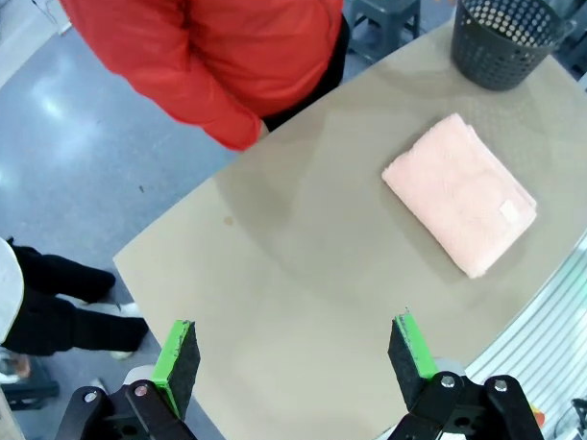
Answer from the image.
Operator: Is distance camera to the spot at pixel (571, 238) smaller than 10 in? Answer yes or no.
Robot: no
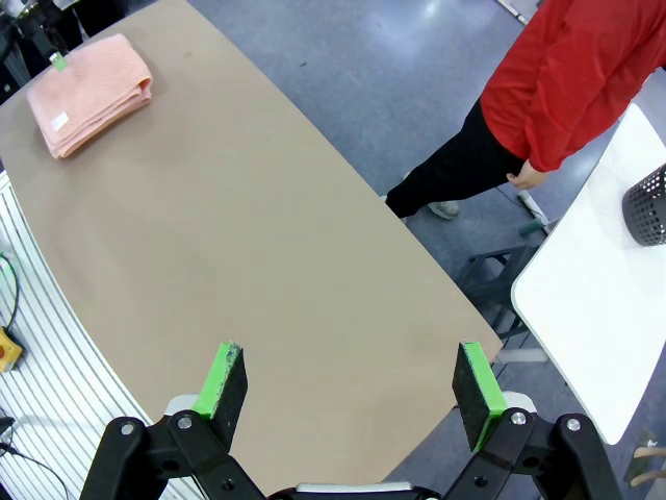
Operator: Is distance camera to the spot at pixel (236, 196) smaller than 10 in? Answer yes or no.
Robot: no
